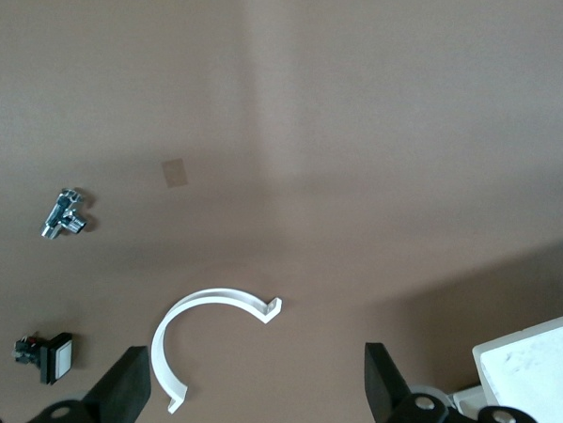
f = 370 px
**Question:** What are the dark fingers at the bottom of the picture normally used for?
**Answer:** Gripping and picking up objects.

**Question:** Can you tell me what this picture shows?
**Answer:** A brownish surface seen from above holds a shiny metal fitting, a small black and white part, a curved white piece and a white object at the edge, with dark gripper fingers at the bottom.

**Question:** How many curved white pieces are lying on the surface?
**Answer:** There is one curved white piece.

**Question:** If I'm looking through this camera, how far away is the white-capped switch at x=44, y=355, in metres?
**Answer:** 0.417 meters

